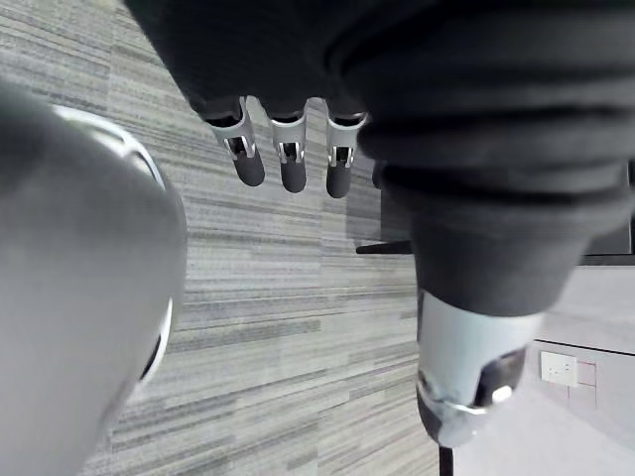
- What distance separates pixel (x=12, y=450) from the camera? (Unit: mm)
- Pixel (x=12, y=450) sits about 96 millimeters away.
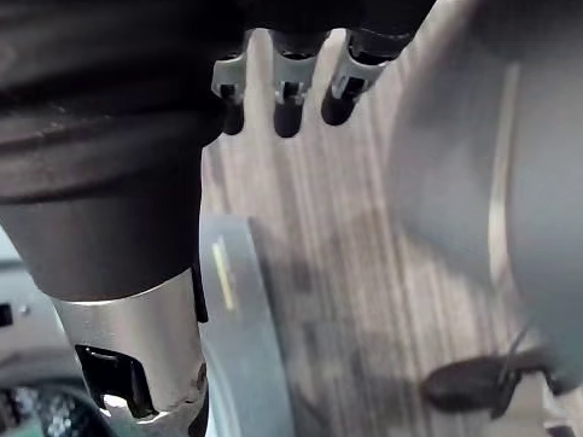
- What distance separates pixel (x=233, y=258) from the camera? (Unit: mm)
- Pixel (x=233, y=258) sits about 494 millimeters away.
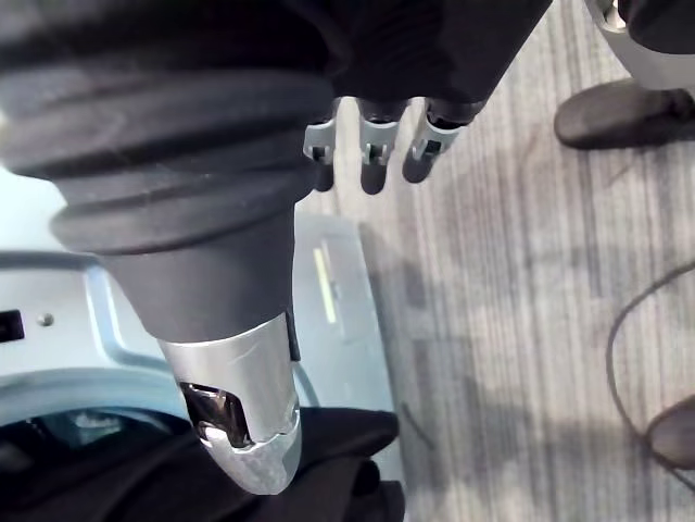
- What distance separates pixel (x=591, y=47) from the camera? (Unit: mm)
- Pixel (x=591, y=47) sits about 370 millimeters away.
